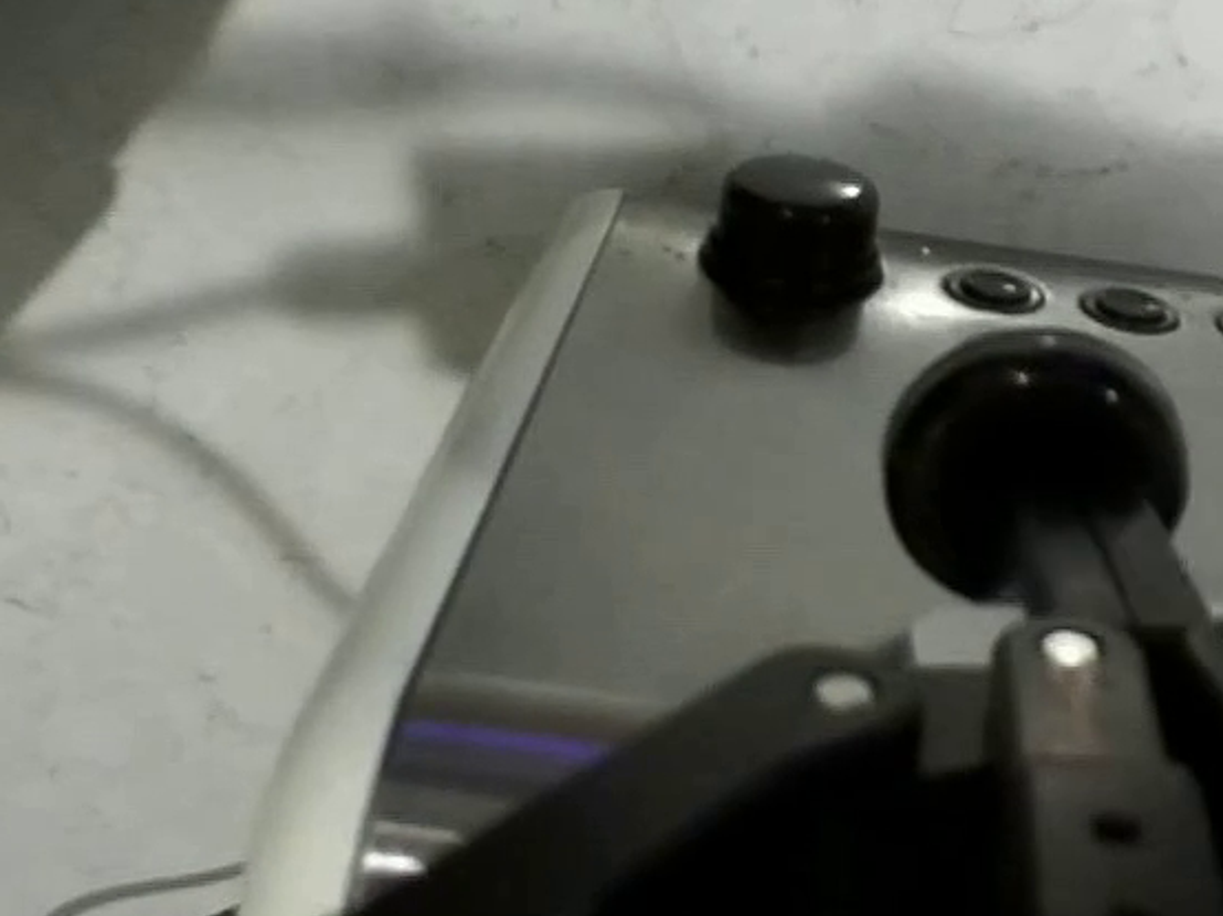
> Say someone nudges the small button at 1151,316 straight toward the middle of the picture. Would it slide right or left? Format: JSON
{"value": "left"}
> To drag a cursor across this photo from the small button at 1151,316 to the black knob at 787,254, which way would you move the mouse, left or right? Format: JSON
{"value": "left"}
